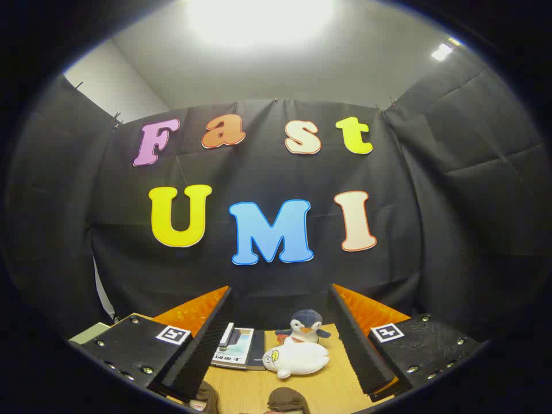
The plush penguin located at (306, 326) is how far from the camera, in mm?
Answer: 433 mm
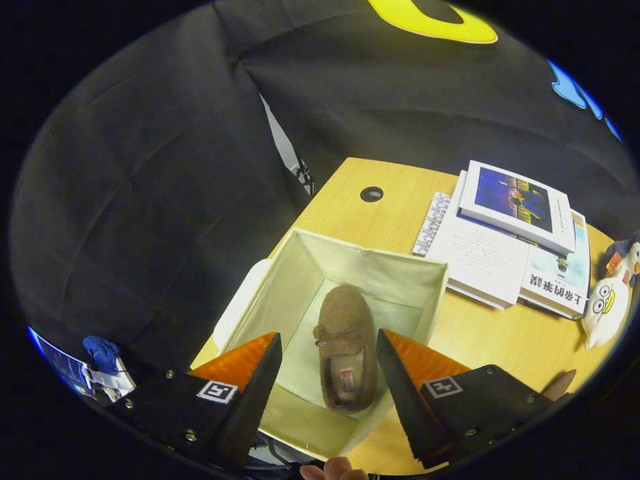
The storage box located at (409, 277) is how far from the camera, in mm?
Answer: 237 mm
